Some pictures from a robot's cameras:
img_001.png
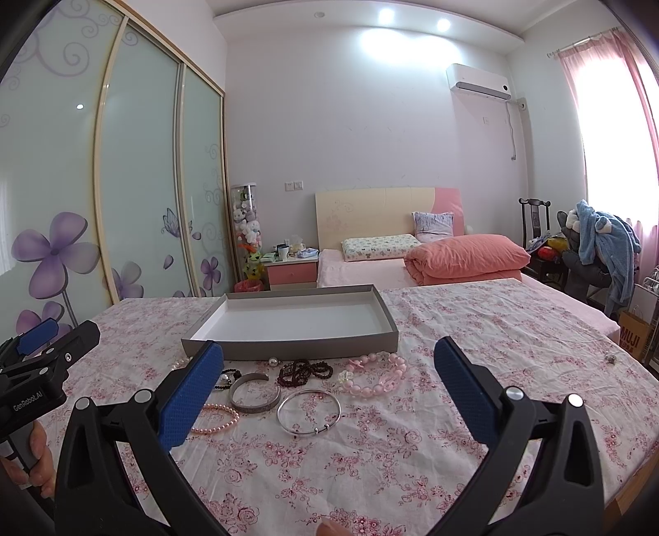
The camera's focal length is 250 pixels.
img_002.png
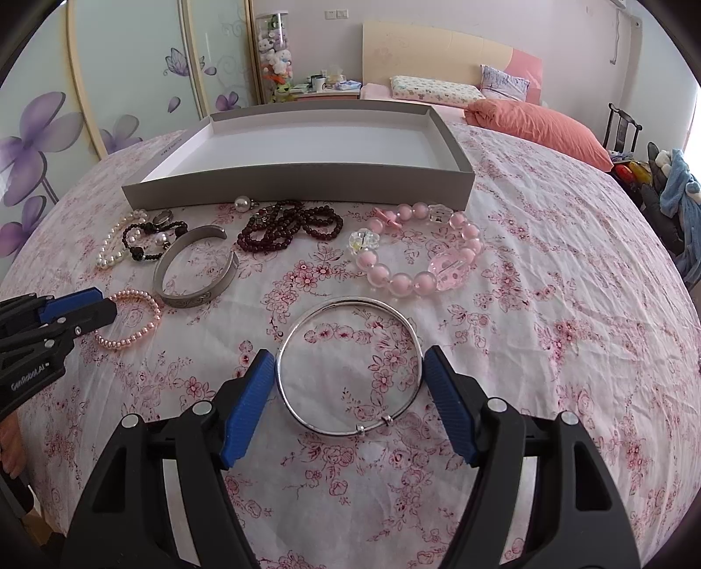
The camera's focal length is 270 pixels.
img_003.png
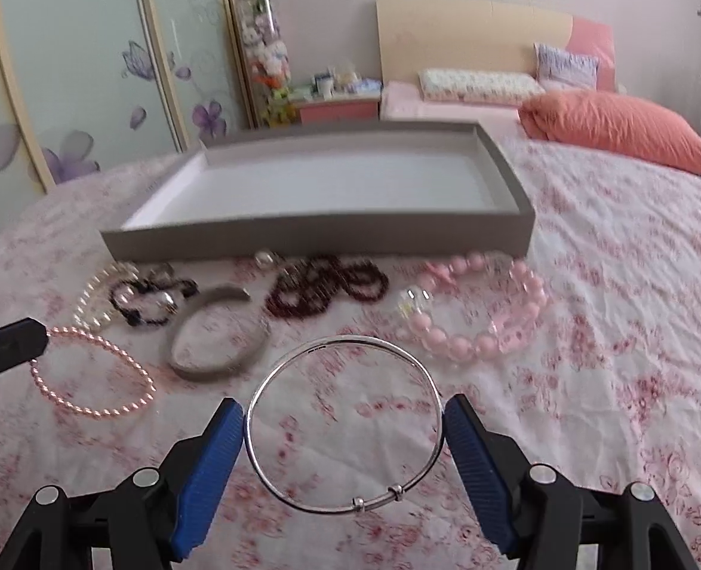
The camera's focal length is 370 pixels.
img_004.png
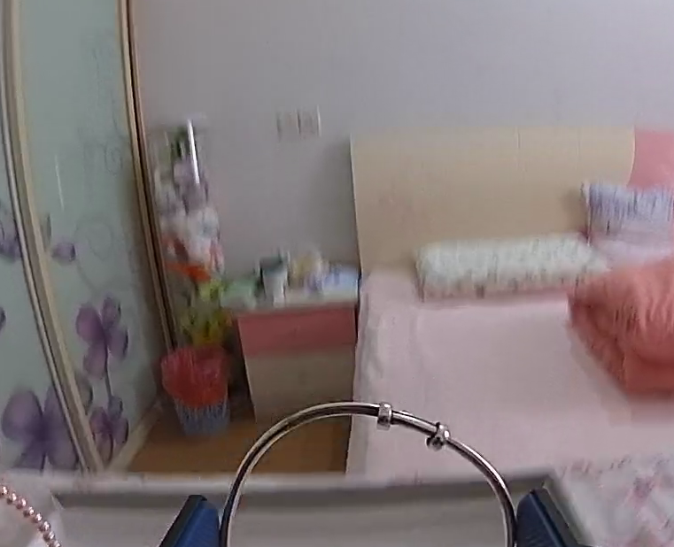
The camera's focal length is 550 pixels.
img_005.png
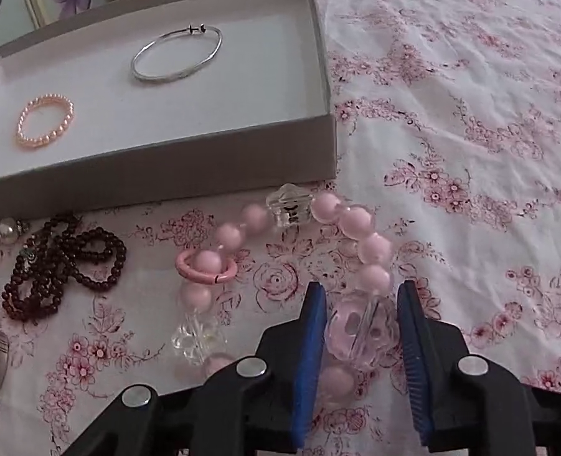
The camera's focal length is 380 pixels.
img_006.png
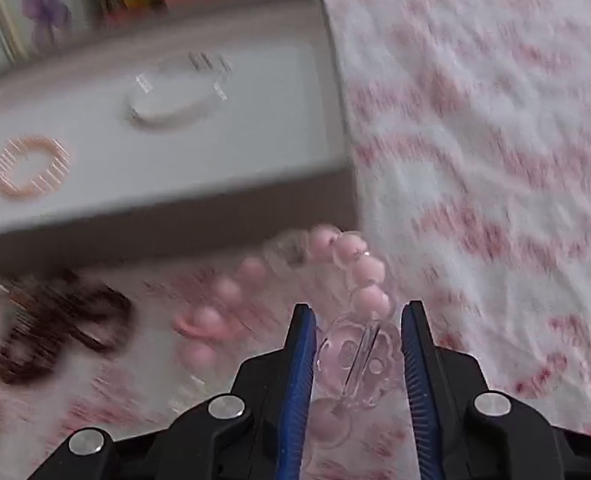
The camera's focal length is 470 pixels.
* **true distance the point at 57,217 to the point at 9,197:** 0.4 ft.
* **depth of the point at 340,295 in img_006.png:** 0.5 ft.
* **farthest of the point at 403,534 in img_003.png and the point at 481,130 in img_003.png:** The point at 481,130 in img_003.png.
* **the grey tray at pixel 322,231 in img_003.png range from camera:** 0.8 ft.
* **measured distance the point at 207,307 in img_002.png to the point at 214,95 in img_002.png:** 5.9 ft.
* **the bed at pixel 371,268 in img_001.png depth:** 5.8 ft.
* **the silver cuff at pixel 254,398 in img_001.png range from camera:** 0.9 ft.
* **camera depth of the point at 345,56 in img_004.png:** 6.9 ft.
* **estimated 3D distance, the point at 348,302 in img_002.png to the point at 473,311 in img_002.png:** 0.2 ft.
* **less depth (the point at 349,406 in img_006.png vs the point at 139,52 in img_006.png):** The point at 349,406 in img_006.png.
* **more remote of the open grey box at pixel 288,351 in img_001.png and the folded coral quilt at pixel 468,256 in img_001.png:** The folded coral quilt.
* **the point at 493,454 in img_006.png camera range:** 0.2 ft.
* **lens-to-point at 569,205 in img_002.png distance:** 0.7 ft.
